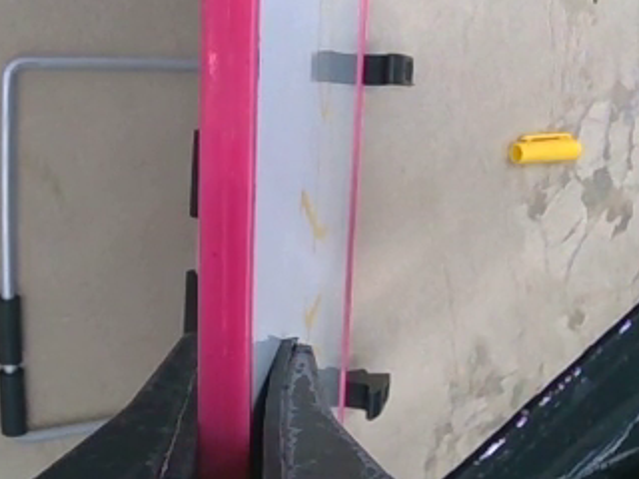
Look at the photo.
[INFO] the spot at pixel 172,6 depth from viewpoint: 33 cm
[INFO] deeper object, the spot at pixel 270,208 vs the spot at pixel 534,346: The spot at pixel 534,346
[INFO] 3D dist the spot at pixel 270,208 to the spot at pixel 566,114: 38 cm
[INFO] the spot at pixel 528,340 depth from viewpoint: 49 cm
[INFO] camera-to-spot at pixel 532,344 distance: 49 cm
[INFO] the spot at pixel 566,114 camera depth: 46 cm
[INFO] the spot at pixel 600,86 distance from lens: 47 cm
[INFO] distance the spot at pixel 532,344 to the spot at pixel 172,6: 28 cm
